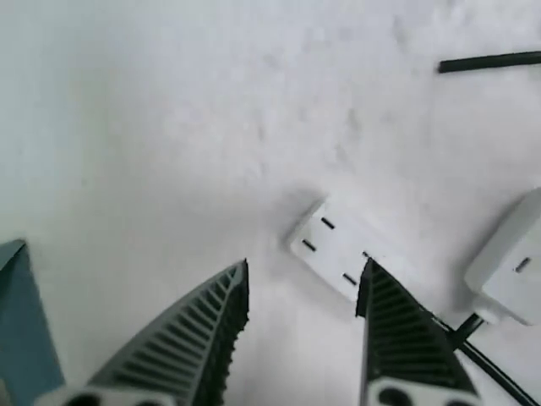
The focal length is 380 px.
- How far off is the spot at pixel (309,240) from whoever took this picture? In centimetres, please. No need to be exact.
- 18cm
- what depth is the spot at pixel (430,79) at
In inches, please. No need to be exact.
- 7in
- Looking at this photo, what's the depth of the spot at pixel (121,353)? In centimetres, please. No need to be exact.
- 9cm
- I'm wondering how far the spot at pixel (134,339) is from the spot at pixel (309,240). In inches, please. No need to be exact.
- 4in
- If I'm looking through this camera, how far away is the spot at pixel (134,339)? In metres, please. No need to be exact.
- 0.09m
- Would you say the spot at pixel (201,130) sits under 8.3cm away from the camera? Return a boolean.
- False
